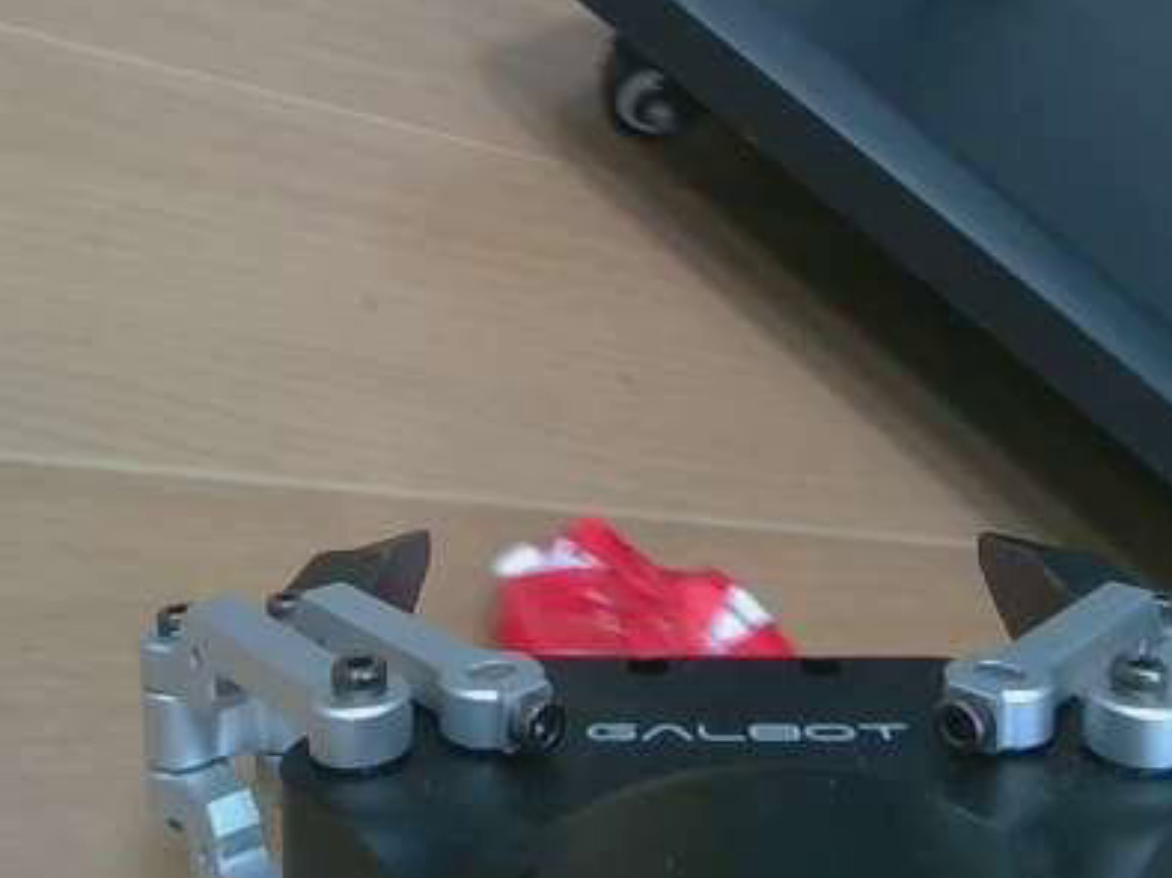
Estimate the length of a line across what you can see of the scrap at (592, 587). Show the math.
True span ≈ 5.2 cm
Endpoints: (498, 587), (742, 587)
Span in the image = 742 − 498 = 244 px
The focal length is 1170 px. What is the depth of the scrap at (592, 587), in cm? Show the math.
Depth = focal length × true span ÷ span in the image = 1170 × 5.2 ÷ 244 = 24.9 cm
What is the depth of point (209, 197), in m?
0.306
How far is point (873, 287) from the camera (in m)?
0.435
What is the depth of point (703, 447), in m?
0.330
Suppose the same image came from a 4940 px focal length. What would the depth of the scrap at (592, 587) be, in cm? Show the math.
Depth = focal length × true span ÷ span in the image = 4940 × 5.2 ÷ 244 = 105.3 cm
